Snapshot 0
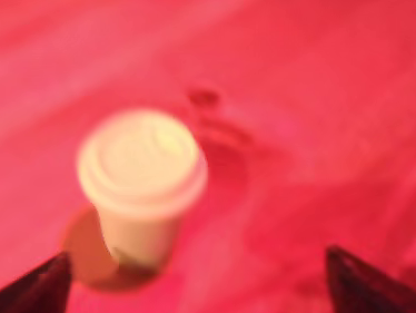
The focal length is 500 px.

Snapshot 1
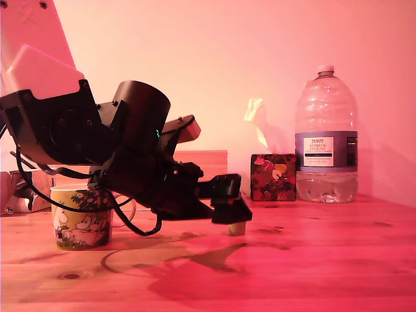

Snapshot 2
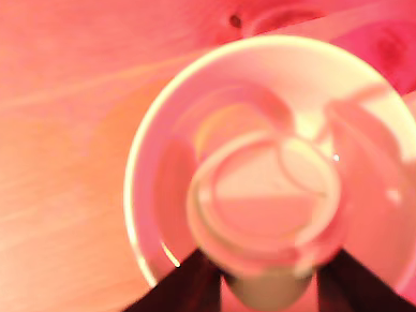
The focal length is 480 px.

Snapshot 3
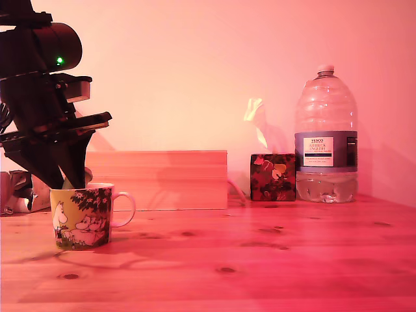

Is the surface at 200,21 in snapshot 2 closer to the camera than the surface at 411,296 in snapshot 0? No.
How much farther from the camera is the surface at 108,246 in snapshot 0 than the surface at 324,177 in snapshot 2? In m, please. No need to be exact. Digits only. 0.06
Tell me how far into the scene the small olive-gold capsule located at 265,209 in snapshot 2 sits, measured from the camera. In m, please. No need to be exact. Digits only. 0.10
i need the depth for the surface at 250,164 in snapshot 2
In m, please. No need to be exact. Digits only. 0.11
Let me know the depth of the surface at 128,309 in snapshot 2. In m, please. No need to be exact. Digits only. 0.09
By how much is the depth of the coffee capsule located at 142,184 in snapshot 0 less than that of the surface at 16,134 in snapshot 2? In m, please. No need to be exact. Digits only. 0.08
